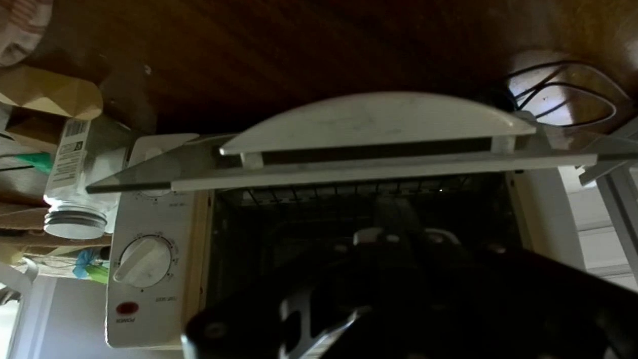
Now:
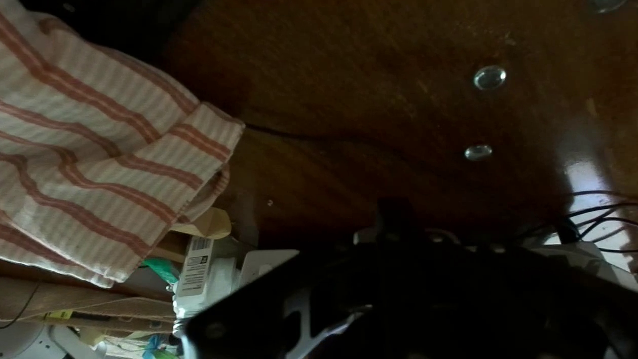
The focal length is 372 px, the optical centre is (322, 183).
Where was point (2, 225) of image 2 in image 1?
out of view
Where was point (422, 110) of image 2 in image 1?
out of view
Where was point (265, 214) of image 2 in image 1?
[149, 88]
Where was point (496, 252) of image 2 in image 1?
on the gripper
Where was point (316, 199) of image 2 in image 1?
[206, 63]
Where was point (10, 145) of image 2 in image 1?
out of view
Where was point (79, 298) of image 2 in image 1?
out of view
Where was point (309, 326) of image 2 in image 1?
on the gripper
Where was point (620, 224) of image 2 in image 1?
[561, 90]
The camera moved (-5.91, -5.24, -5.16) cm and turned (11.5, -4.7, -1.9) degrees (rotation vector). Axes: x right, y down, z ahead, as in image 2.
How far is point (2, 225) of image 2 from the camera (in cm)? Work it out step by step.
Match in image 1: out of view, so can't triangulate
Depth ≈ 25.5 cm
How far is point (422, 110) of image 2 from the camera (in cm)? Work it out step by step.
Match in image 1: out of view, so can't triangulate
Depth ≈ 26.7 cm
